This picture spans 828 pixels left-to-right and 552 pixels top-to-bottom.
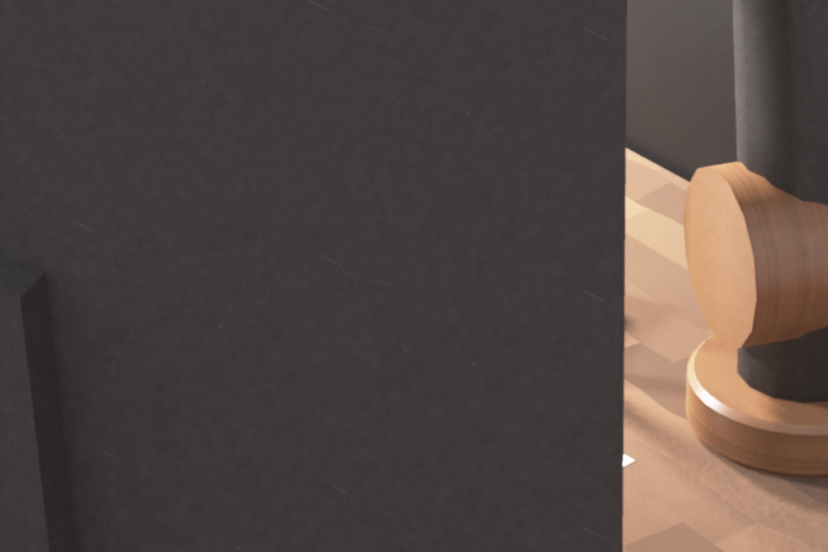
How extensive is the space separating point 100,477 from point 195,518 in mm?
49

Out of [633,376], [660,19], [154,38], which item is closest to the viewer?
[154,38]

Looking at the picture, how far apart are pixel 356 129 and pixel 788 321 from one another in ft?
1.538

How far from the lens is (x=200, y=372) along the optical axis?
117.1 cm

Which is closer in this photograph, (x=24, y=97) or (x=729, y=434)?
(x=24, y=97)

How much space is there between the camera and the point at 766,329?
4.860ft

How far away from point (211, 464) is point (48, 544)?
8.9 cm

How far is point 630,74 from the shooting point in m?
1.900

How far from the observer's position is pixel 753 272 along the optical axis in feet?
4.790

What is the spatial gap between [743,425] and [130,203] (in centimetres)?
50.3

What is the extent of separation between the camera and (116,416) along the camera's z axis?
3.933ft

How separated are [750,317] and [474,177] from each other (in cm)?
43.6

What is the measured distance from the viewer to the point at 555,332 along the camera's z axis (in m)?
1.098

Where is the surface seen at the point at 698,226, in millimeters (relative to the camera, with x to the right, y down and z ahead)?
(166, -29, 1531)

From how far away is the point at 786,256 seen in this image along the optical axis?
146.1 cm

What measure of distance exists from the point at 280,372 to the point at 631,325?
1.856 feet

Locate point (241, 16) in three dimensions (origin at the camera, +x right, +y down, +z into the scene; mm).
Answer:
(-71, -107, 1079)

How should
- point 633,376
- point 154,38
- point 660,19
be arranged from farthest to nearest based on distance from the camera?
1. point 660,19
2. point 633,376
3. point 154,38

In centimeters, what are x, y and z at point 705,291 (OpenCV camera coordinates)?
(17.1, 0.9, 153.8)

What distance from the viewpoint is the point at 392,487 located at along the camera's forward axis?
116.4 centimetres

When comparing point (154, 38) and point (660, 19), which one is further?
point (660, 19)

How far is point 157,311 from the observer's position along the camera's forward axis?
3.817ft
